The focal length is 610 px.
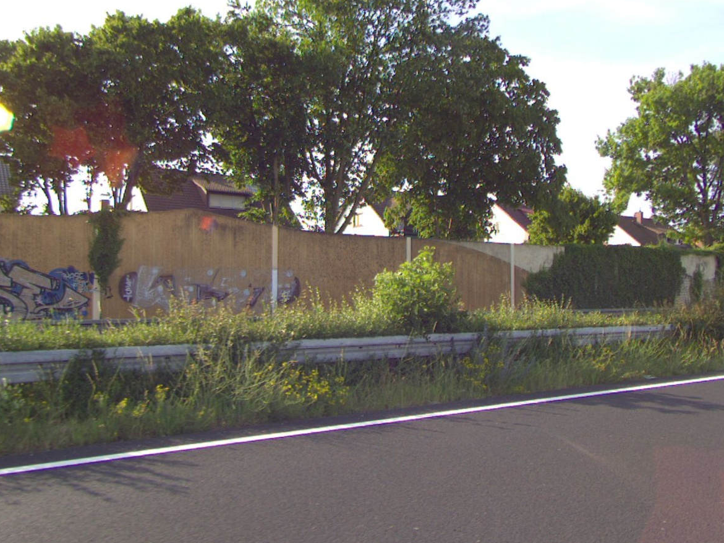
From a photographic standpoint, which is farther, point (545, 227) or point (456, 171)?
point (545, 227)

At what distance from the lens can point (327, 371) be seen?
7.66 meters

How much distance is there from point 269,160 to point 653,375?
60.5 feet

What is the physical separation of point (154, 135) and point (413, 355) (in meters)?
18.5

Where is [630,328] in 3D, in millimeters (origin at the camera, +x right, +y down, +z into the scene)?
(4916, 1003, 11760)

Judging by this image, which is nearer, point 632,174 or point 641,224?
point 632,174

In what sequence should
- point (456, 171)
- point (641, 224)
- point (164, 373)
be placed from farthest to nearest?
point (641, 224), point (456, 171), point (164, 373)

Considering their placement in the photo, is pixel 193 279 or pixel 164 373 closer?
pixel 164 373

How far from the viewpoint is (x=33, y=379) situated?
19.2ft

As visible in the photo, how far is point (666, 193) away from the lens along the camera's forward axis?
50.8m

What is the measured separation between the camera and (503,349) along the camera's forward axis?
29.0 feet

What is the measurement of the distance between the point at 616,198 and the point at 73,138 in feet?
140

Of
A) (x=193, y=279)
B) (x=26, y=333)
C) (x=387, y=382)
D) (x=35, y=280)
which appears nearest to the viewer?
(x=26, y=333)

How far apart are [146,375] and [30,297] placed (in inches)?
484

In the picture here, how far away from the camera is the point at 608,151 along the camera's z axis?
49.4 meters

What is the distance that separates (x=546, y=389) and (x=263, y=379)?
383 cm

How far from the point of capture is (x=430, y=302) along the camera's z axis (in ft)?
30.2

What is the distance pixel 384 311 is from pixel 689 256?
34.1 metres

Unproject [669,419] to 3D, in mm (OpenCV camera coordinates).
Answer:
(3220, 1500, 6776)

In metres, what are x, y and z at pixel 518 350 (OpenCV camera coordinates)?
(2.25, 1.11, 9.14)

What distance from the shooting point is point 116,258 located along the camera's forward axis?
17.9 m

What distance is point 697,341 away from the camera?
12.4 metres

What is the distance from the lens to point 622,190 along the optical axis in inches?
1951
